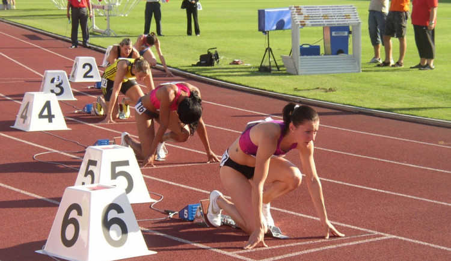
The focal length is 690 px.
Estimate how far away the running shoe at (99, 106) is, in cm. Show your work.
Opposite edges: (98, 96), (99, 116)
Real span across the view: about 33.2 cm
Apparent span = sqrt((99 - 98)^2 + (116 - 96)^2) = 20 px
Distance = focal length * real span / apparent span = 690 * 33.2 / 20 = 1145.4 cm
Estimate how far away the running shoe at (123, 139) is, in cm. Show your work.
Opposite edges: (124, 132), (124, 146)
Real span across the view: about 18.9 cm
Apparent span = 146 - 132 = 14 px
Distance = focal length * real span / apparent span = 690 * 18.9 / 14 = 931.5 cm
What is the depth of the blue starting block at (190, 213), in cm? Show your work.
Opposite edges: (179, 217), (200, 203)
Real span across the view: about 22.9 cm
Apparent span = sqrt((200 - 179)^2 + (217 - 203)^2) = 25 px
Distance = focal length * real span / apparent span = 690 * 22.9 / 25 = 632.0 cm
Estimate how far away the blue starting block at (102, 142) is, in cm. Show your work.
Opposite edges: (93, 144), (109, 143)
Real span across the view: about 20.3 cm
Apparent span = sqrt((109 - 93)^2 + (144 - 143)^2) = 16 px
Distance = focal length * real span / apparent span = 690 * 20.3 / 16 = 875.4 cm
